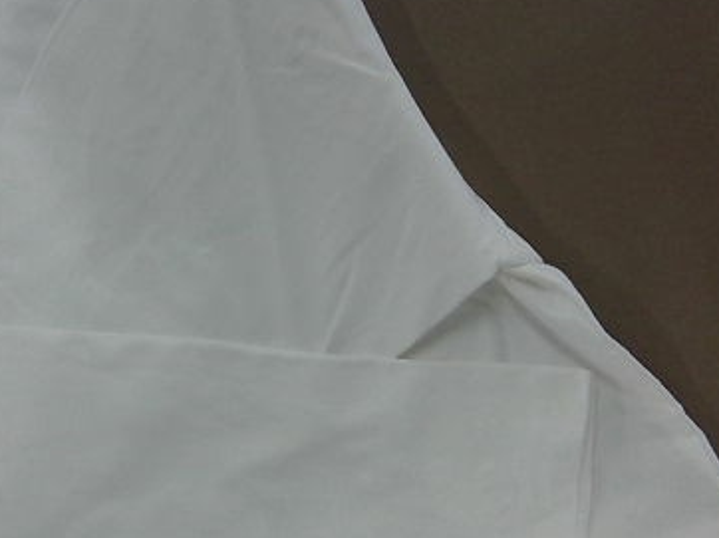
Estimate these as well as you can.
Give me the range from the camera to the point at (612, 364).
Close to 33.7 centimetres.
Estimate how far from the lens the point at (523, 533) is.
It's 35.0 centimetres away.
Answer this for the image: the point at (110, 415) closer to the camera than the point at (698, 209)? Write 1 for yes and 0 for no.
0
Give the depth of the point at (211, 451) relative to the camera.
It's 38.5 centimetres away.
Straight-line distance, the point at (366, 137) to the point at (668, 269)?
Somewhere around 12.2 centimetres.
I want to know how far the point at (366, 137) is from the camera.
It's roughly 35.5 centimetres from the lens.
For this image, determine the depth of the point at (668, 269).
The depth is 33.3 centimetres.
